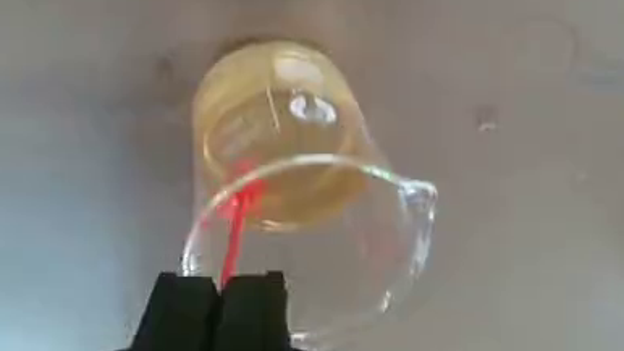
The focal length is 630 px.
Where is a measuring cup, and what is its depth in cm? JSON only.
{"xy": [285, 125], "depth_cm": 20.4}
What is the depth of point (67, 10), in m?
0.246
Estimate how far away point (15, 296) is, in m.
0.318
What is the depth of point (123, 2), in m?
0.247
